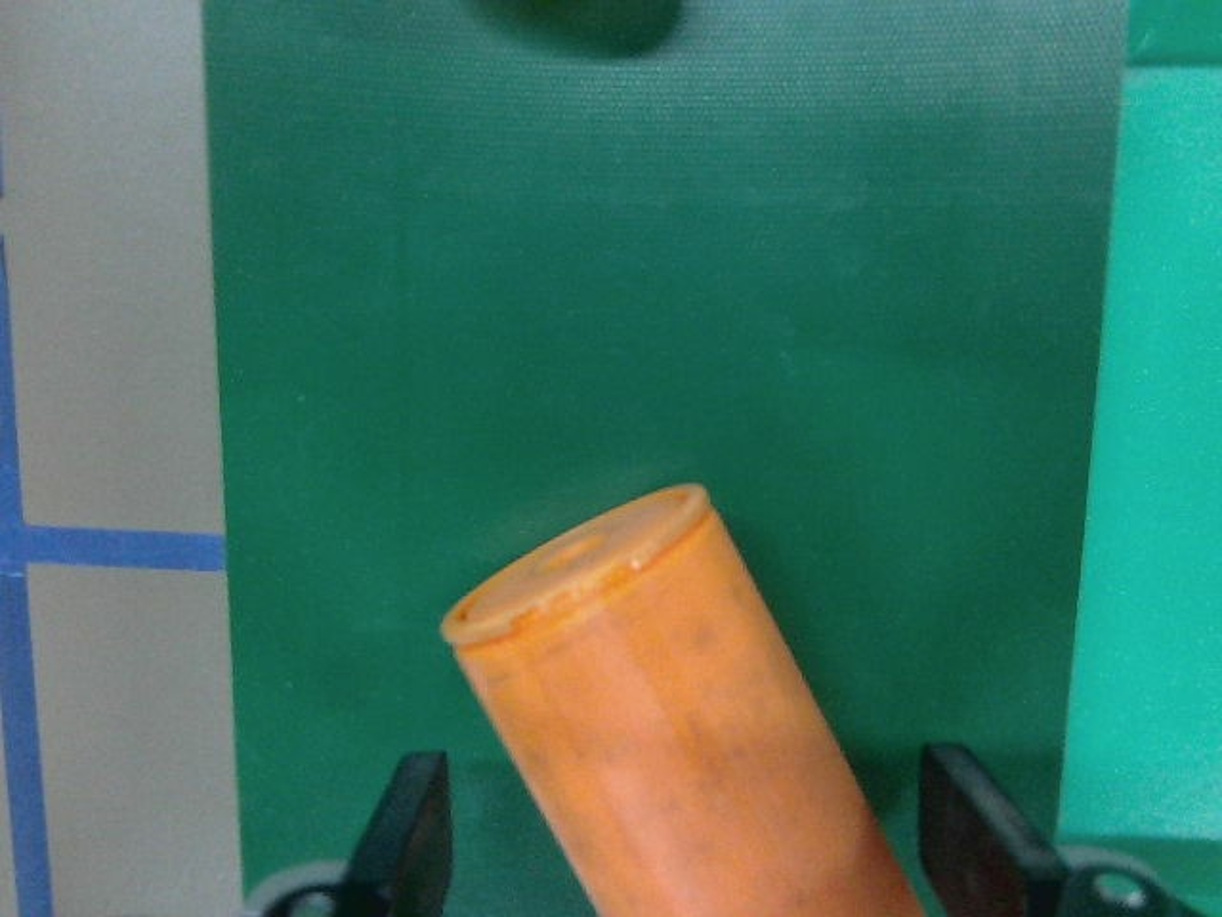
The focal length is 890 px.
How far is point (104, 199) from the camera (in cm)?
21.7
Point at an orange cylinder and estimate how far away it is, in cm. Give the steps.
Pixel: (631, 667)
Endpoints: (551, 823), (808, 689)
Size in the image = sqrt((808 - 551)^2 + (823 - 689)^2) = 290 px
Real size ≈ 4.4 cm
Distance = focal length * real size / size in the image = 890 * 4.4 / 290 = 13.5 cm
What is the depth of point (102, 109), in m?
0.214
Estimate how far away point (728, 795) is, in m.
0.123
